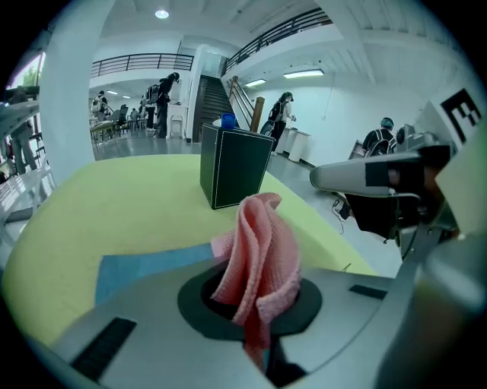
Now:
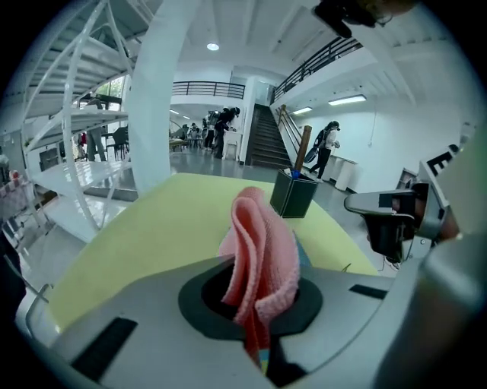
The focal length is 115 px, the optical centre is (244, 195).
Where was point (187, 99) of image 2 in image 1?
[127, 76]
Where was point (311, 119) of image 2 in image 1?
[264, 91]
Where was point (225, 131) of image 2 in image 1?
[168, 105]
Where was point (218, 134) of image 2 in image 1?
[161, 110]
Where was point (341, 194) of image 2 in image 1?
[295, 166]
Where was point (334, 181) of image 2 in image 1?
[287, 153]
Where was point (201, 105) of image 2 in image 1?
[142, 81]
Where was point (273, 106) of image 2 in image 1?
[224, 78]
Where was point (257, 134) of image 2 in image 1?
[204, 107]
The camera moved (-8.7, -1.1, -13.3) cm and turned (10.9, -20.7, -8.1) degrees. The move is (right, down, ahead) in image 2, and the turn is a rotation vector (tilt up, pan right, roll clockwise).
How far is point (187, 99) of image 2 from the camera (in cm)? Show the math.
Match in image 1: (127, 76)
Lens distortion: too large to triangulate
Depth by eye ≈ 438.7 cm
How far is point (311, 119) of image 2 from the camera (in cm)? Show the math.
Match in image 1: (264, 91)
Lens distortion: too large to triangulate
Depth by eye ≈ 361.5 cm
